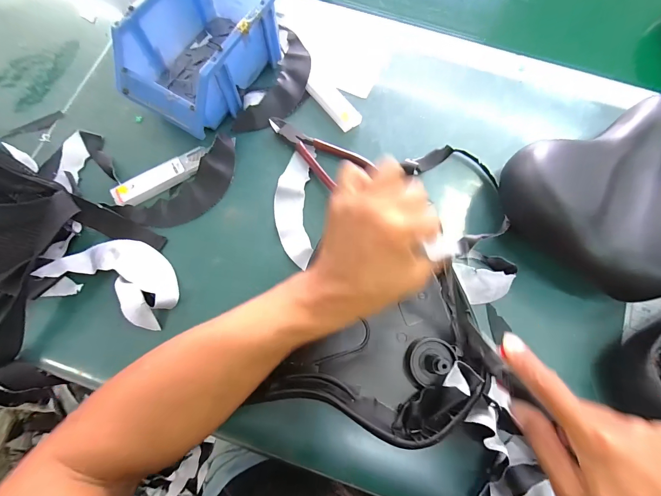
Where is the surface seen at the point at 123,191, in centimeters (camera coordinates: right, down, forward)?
(-22.3, -6.1, 33.5)

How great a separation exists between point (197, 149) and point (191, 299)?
0.560 ft

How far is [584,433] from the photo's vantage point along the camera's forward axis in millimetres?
174

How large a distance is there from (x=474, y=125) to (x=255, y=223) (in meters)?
0.295

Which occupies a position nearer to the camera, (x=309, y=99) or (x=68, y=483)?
(x=68, y=483)

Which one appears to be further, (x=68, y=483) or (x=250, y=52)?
(x=250, y=52)

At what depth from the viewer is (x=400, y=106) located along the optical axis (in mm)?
391

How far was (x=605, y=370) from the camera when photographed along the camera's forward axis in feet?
0.995

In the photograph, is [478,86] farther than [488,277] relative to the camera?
Yes

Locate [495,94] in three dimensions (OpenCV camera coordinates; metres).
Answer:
(0.214, -0.199, 0.403)

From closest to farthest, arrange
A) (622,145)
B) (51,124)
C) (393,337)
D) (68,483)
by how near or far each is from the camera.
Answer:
(68,483) → (393,337) → (622,145) → (51,124)

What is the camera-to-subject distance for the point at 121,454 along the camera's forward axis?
0.189 meters

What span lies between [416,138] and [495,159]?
9.5 centimetres

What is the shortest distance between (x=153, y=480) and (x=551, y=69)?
92.8cm

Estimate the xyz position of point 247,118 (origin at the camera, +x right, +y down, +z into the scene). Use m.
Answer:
(-0.099, -0.153, 0.368)

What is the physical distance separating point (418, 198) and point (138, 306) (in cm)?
27.1

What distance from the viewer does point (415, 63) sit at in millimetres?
411

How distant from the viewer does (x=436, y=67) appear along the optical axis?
411 mm

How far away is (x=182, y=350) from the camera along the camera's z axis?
21.7 centimetres

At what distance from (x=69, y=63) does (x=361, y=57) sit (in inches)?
15.03

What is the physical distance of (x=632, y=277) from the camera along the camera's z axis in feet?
0.910

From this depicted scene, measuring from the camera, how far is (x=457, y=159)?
36.3 centimetres

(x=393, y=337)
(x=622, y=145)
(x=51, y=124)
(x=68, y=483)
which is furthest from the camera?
(x=51, y=124)
